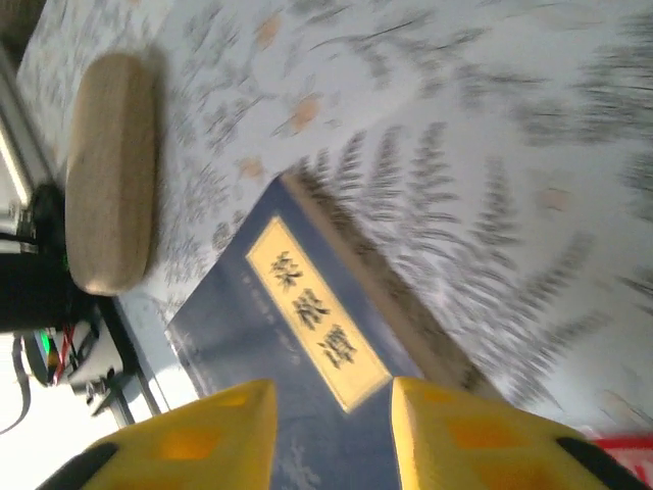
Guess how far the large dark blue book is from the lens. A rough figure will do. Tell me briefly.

19 centimeters, roughly.

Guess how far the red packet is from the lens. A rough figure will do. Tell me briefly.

13 centimeters, roughly.

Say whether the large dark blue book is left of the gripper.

yes

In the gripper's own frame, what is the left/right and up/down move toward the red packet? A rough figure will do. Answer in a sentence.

Shift it 10 centimeters right and 4 centimeters down.

